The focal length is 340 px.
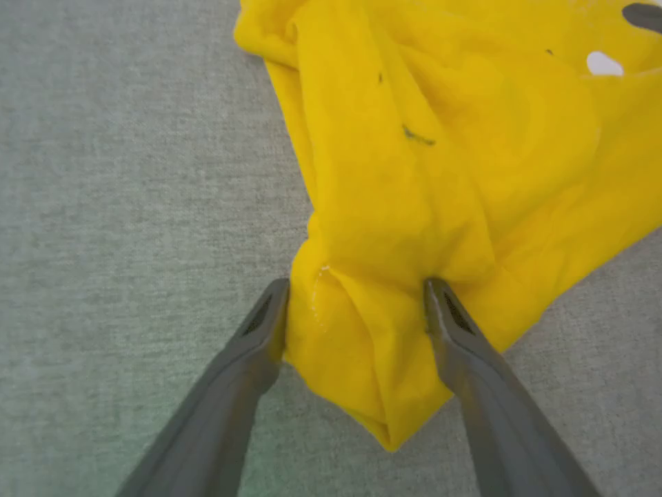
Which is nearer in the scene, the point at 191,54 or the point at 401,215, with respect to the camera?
the point at 401,215

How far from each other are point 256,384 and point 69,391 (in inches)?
2.27

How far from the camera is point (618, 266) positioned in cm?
12.0

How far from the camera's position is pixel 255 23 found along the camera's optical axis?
0.368 ft

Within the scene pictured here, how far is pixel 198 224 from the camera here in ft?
0.352

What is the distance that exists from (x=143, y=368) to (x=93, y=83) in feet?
0.320

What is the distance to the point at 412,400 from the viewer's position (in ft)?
0.308

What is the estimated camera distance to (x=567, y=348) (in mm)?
113

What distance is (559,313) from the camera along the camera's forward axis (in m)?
0.116

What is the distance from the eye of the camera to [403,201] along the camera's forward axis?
91 millimetres

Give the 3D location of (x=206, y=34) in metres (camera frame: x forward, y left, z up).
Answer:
(0.128, 0.047, 0.080)

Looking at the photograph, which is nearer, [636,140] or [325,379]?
[325,379]

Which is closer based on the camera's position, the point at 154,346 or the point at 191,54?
the point at 154,346

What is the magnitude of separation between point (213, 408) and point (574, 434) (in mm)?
116

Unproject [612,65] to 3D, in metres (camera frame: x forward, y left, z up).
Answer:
(0.132, -0.125, 0.082)

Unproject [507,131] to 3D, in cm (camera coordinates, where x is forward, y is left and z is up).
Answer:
(11.1, -6.2, 4.1)

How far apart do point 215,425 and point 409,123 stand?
8.7 cm

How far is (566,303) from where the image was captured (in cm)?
11.7

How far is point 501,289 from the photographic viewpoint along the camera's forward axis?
10.9 cm

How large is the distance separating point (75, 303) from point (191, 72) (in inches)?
3.29

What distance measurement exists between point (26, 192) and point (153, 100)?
0.048m
